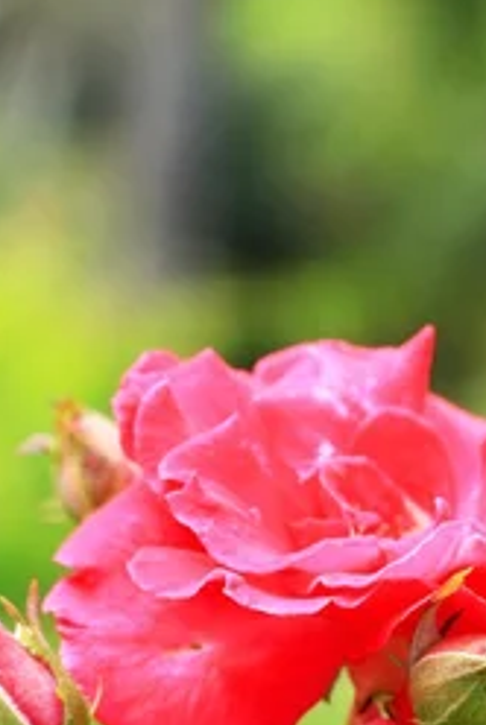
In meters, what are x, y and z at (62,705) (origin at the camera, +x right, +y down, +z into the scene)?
(-0.03, 0.05, 0.29)

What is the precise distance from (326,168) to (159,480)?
8.16 meters

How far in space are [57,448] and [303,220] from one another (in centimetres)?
833

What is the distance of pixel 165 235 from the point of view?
5764 millimetres

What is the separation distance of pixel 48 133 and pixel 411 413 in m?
9.75

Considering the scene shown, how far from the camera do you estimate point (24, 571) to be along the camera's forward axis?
1.23m

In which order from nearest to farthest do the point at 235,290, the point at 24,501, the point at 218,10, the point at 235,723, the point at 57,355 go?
the point at 235,723 → the point at 24,501 → the point at 57,355 → the point at 235,290 → the point at 218,10

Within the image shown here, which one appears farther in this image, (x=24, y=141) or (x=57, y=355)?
(x=24, y=141)

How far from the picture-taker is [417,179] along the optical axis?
7541mm

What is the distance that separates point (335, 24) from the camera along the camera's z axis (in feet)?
28.4

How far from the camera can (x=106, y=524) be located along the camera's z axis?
31cm

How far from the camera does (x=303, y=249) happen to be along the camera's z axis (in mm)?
8612

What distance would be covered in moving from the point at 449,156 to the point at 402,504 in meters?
7.18

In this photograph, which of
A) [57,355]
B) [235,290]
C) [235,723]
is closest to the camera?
[235,723]

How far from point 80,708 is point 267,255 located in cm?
835

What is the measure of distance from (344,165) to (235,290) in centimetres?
216

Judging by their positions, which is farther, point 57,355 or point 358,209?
point 358,209

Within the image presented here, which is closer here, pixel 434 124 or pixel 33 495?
pixel 33 495

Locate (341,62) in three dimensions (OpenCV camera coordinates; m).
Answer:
(0.41, -1.25, 8.34)

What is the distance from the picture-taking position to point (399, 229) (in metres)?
7.73

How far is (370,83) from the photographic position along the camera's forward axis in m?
7.99

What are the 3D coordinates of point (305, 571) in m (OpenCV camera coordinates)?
(0.01, 0.03, 0.28)

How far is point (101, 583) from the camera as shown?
30 cm
